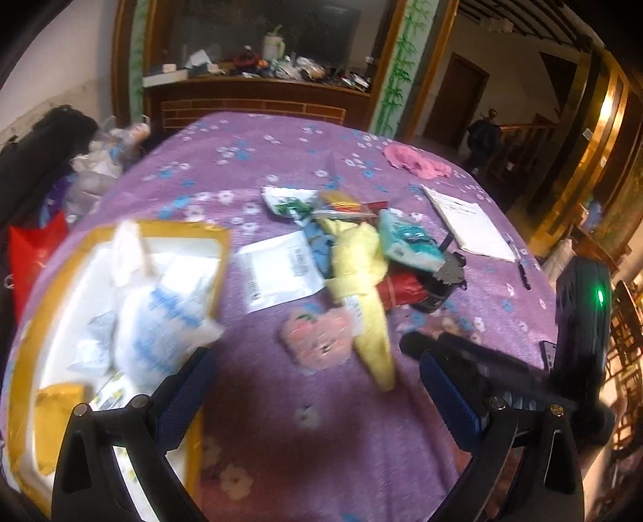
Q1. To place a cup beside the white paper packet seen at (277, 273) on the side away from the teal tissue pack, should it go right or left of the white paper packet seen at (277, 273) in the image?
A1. left

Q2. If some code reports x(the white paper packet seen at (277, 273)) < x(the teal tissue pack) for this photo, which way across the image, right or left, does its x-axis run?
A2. right

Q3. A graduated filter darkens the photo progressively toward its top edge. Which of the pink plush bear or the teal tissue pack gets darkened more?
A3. the teal tissue pack

